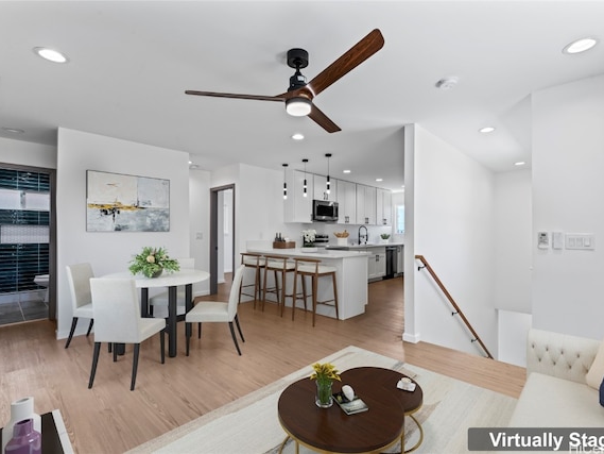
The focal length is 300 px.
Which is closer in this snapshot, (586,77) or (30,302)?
(586,77)

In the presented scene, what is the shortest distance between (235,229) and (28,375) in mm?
3499

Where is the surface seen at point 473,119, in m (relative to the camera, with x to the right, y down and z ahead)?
(1.95, -1.22, 3.35)

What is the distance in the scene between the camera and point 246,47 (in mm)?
2067

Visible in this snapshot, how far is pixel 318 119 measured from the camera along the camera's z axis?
2.34 m

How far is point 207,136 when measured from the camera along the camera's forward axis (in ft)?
13.6

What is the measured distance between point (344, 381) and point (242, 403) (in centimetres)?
91

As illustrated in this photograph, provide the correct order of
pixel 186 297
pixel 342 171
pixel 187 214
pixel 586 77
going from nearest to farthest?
pixel 586 77 → pixel 186 297 → pixel 187 214 → pixel 342 171

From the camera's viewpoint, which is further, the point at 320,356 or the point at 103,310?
the point at 320,356

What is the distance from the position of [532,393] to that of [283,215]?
5302mm

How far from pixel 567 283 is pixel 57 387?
432 cm

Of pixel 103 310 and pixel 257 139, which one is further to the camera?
pixel 257 139

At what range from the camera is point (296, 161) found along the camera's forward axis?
5.46 meters

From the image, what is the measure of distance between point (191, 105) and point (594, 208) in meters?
3.71

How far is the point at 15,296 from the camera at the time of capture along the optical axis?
586 centimetres

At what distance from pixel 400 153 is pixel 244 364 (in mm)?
3761

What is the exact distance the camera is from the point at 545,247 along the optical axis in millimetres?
2567

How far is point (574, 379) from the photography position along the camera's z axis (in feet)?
5.79

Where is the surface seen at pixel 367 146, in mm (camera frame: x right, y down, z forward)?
(983, -1198, 4469)

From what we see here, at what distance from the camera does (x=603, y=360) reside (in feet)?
5.26

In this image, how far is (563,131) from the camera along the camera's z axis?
2460 millimetres

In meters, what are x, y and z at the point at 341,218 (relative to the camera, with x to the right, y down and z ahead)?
(0.98, -0.21, 7.42)

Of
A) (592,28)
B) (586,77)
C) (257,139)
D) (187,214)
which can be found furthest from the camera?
(187,214)
